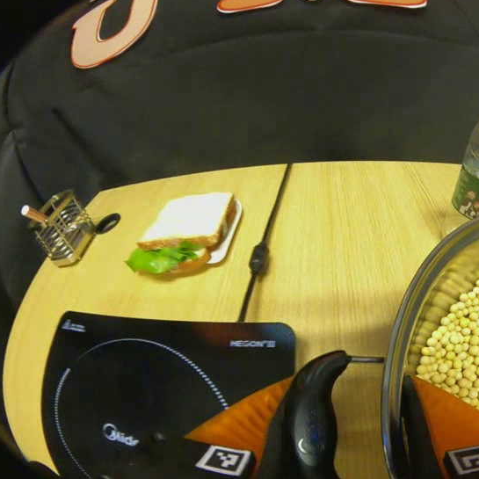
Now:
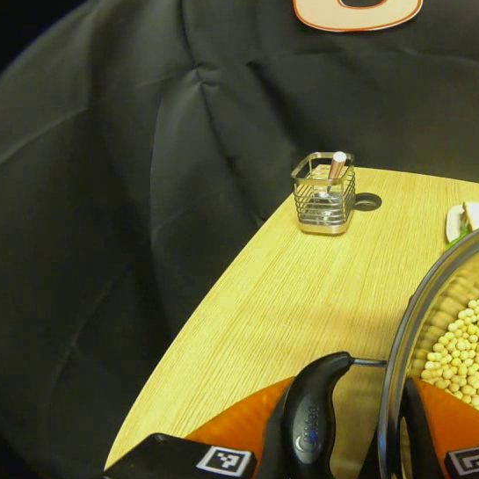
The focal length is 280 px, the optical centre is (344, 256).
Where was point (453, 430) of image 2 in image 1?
on the gripper
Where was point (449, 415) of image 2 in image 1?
on the gripper
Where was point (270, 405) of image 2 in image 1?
on the gripper
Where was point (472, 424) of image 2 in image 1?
on the gripper
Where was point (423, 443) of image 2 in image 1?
on the gripper
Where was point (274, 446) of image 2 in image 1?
on the gripper
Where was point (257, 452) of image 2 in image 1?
on the gripper
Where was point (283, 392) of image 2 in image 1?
on the gripper
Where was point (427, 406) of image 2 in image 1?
on the gripper
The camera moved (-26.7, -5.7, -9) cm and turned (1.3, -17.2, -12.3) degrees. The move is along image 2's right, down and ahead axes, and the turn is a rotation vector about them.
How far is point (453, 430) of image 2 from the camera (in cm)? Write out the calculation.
Same point in image 1: it moves with the camera, so can't triangulate
Estimated depth ≈ 7.6 cm
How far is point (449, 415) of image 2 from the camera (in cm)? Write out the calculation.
Same point in image 1: it moves with the camera, so can't triangulate
Estimated depth ≈ 8.7 cm
